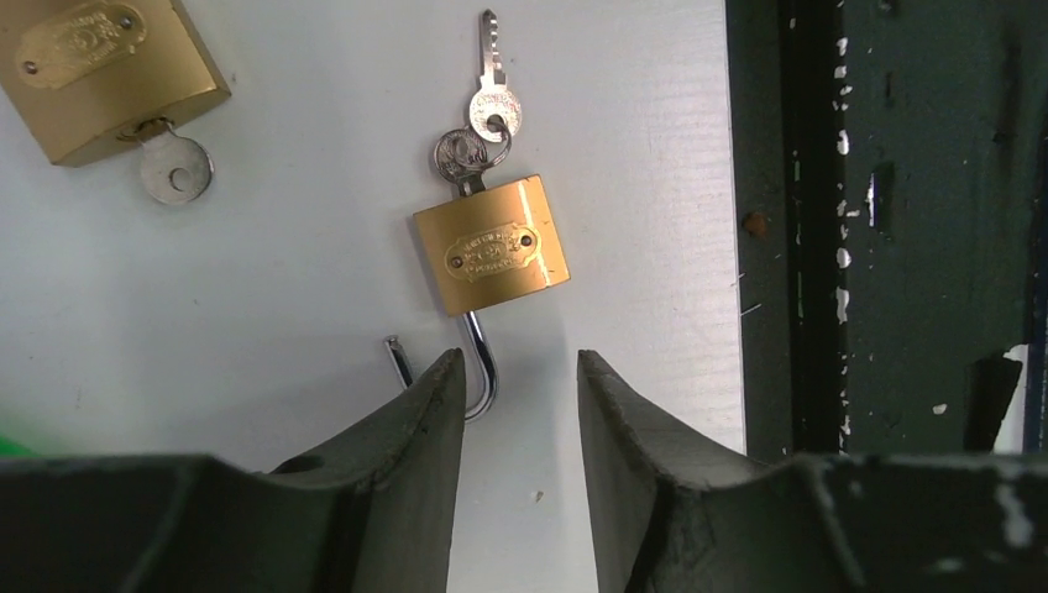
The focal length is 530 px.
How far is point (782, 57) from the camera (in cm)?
15.4
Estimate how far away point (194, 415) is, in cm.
16.6
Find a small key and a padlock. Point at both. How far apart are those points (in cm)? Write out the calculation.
Small key: at (176, 159), depth ≈ 14.5 cm
Padlock: at (490, 231), depth ≈ 14.6 cm
Gap in the image plane ≈ 8.9 cm
Depth gap = 14.6 - 14.5 = 0.1 cm
Distance = √(gap in the image plane² + depth gap²) = √(8.9² + 0.1²) = 8.9 cm
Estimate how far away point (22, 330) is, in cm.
16.0
